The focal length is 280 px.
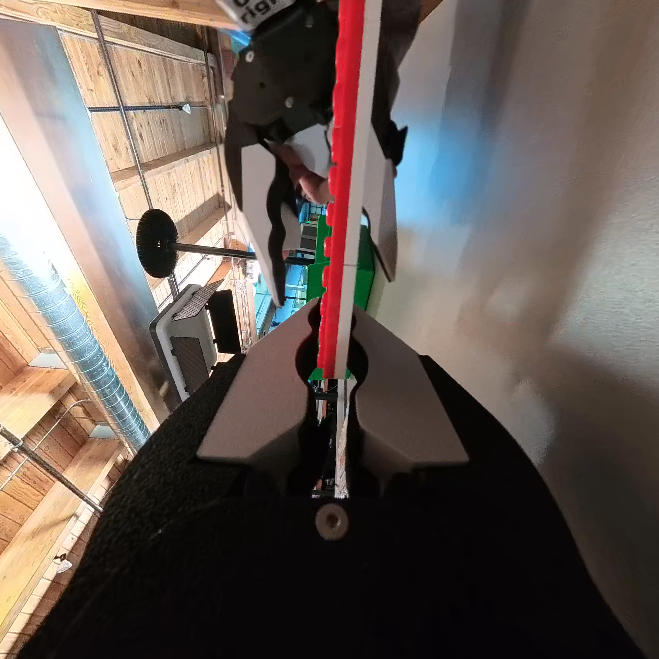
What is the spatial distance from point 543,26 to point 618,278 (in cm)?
11.5

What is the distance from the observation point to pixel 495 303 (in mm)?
122

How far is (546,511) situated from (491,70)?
20.1 cm

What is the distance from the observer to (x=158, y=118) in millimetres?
3927

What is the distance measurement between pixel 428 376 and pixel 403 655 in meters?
0.062

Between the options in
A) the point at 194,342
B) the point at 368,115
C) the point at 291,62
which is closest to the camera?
the point at 368,115

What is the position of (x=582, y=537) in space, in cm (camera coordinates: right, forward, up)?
(6.7, 7.4, -5.5)

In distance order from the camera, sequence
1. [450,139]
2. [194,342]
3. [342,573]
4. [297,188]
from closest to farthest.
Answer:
[342,573] → [450,139] → [297,188] → [194,342]

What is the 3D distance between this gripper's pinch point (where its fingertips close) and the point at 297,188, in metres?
0.133

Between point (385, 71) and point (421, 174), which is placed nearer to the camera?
point (385, 71)

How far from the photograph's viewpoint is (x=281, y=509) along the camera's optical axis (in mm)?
51

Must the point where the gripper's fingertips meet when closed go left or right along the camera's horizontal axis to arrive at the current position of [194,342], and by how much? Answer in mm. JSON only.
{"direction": "left", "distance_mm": 287}

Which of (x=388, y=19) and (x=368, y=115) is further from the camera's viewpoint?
(x=388, y=19)

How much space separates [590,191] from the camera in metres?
0.083

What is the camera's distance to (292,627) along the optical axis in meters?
0.039

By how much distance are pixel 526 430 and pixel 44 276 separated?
251.4cm

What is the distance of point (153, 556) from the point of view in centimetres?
4.5

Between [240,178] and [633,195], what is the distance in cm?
18.4

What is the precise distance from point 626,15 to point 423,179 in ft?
0.559

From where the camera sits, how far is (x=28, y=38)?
4.704ft

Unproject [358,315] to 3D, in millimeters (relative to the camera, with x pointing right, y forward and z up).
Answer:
(12, 117, 6)

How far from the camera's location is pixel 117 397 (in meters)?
2.534

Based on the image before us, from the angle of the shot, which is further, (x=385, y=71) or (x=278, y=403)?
(x=385, y=71)

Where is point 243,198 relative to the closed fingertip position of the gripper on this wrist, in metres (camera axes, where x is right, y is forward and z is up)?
(-0.056, 0.026, 0.069)

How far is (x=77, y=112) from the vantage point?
1.626 metres

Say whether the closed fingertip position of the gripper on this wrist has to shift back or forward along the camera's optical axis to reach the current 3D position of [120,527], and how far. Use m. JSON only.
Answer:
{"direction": "back", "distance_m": 0.100}

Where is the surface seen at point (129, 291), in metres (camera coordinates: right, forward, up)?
(-1.749, 2.414, 0.331)
